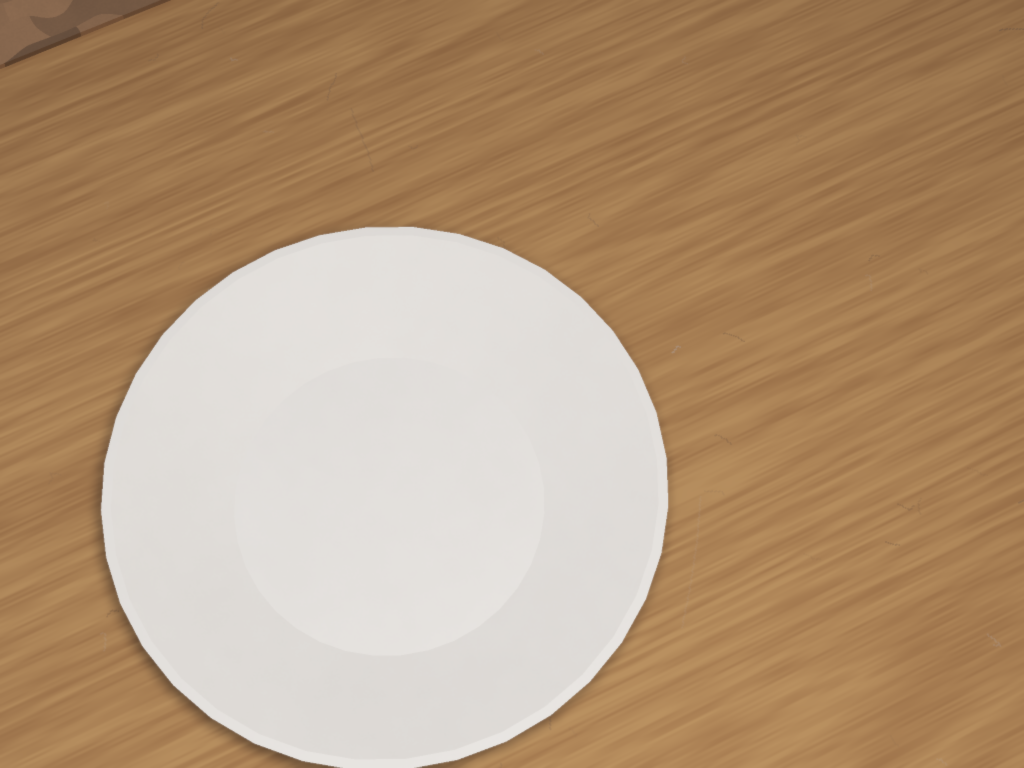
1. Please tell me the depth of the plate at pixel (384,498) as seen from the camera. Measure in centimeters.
~59.2 cm
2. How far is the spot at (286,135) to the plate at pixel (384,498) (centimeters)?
~13.9 cm
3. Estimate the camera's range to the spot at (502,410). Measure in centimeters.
~60.3 cm
